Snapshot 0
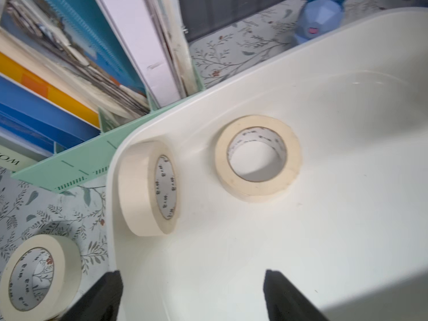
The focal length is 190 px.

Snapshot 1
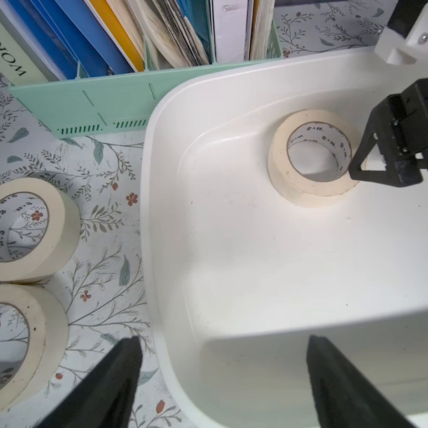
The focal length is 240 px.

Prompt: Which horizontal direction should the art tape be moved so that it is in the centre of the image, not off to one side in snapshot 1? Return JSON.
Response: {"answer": "left"}

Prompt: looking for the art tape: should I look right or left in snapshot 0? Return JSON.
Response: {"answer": "left"}

